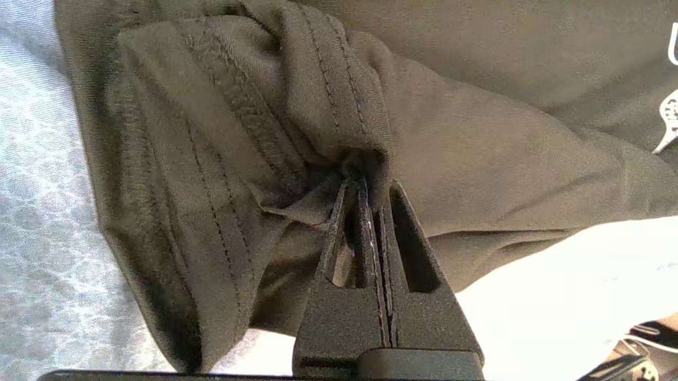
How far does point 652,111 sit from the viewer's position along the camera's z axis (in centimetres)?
21.1

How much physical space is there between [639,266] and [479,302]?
15.7 centimetres

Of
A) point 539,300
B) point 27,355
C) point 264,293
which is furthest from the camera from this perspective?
point 539,300

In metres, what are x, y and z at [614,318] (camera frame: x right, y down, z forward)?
(0.243, 0.107, 0.298)

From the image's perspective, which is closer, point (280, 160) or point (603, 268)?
point (280, 160)

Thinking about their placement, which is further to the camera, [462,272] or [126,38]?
[462,272]

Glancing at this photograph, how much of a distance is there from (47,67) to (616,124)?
0.269 meters

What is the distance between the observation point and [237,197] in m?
0.119

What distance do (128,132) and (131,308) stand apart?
58 mm

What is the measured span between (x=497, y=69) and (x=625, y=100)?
10.4 centimetres

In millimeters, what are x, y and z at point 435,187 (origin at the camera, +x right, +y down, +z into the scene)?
(46, -4, 163)

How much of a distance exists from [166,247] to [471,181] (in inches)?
5.36

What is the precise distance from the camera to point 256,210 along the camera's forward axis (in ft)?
0.401

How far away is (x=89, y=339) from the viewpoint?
0.350 ft

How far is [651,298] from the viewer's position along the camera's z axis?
299mm

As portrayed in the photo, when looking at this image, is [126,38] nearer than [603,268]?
Yes

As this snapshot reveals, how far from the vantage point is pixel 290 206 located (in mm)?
122

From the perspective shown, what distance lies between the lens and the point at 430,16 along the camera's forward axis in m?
0.140

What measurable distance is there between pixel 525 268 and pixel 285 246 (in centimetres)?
17.1

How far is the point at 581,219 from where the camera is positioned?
20.2cm

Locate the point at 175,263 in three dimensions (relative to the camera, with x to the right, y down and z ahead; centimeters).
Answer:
(-5.5, 2.3, 11.7)

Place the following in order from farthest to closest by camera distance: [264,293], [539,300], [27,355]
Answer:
[539,300] → [264,293] → [27,355]

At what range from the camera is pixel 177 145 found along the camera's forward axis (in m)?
0.110
